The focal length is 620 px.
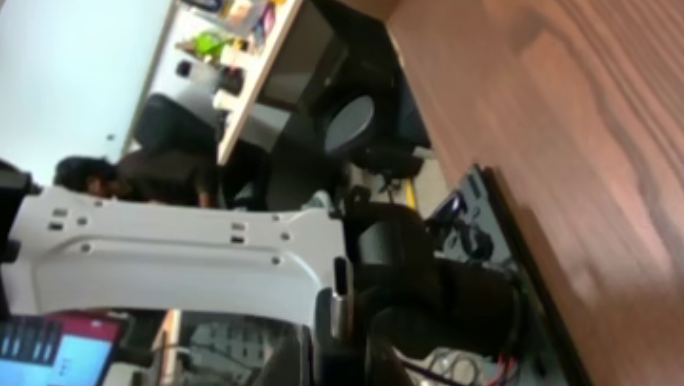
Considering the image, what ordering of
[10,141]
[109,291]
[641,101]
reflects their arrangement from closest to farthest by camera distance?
[109,291] < [641,101] < [10,141]

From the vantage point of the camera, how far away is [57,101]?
102.82 inches

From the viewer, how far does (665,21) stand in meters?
0.41

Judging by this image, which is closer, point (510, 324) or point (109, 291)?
point (109, 291)

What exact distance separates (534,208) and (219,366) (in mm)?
1568

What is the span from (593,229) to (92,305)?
0.33 meters

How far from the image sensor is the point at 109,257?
0.34 m

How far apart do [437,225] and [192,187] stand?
1.92m

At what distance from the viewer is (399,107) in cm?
162.5

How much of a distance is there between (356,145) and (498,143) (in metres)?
0.92

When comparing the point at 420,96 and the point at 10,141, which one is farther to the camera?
the point at 10,141

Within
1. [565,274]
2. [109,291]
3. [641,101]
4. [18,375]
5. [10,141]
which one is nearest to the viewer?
[109,291]

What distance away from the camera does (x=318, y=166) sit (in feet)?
8.65

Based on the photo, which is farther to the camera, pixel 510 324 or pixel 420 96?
pixel 420 96

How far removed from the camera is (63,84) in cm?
257.3

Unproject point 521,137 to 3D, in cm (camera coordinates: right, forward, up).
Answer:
(15.6, 53.3, 4.9)

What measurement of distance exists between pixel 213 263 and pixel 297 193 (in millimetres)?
2238

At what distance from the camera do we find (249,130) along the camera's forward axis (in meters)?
2.89

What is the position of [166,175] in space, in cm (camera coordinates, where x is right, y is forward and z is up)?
(-66.5, 234.1, 6.9)

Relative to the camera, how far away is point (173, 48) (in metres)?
2.50

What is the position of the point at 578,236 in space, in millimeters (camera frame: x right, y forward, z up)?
(170, 446, -31)

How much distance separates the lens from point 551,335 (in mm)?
418

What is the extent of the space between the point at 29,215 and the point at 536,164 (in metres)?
0.37
